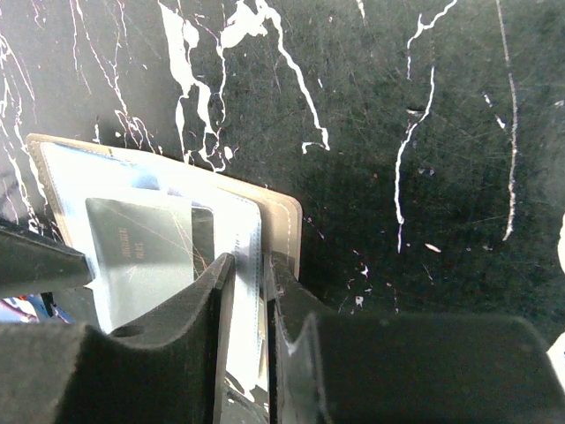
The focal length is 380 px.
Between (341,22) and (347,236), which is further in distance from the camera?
(347,236)

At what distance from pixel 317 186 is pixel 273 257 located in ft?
0.10

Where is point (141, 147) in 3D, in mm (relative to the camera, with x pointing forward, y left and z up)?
(176, 66, 30)

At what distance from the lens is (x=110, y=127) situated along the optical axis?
0.18m

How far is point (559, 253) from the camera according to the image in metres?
0.10

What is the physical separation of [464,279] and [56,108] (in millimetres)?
216

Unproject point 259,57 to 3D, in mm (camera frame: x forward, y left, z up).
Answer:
(121, 7, 49)

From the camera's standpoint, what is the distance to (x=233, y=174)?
14.9 cm

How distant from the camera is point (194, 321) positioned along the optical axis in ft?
0.27

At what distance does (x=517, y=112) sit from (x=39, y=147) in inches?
10.04

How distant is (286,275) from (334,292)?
0.04m

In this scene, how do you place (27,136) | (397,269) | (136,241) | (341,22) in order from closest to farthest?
1. (341,22)
2. (397,269)
3. (136,241)
4. (27,136)

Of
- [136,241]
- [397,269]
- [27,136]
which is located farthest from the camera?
[27,136]

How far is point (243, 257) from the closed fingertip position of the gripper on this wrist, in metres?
0.008

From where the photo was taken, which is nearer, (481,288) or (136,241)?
(481,288)

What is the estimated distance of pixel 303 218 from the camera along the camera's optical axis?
0.451 feet

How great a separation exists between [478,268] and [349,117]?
0.06 metres

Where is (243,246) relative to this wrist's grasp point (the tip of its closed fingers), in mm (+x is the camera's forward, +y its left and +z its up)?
(5, 2, 5)

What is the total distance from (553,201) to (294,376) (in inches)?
3.12

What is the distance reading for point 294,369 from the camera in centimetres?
4.8

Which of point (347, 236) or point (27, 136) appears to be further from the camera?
point (27, 136)

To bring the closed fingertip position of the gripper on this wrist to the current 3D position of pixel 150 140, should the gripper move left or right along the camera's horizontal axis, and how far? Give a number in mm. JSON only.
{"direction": "left", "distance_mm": 46}

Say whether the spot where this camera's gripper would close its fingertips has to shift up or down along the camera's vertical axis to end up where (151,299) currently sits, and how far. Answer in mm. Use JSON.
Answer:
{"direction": "down", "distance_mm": 30}

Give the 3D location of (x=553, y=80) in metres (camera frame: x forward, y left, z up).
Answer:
(0.083, -0.058, 0.028)

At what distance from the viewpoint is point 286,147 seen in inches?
5.10

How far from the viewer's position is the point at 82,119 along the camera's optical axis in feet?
0.65

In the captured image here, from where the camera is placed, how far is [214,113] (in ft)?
0.47
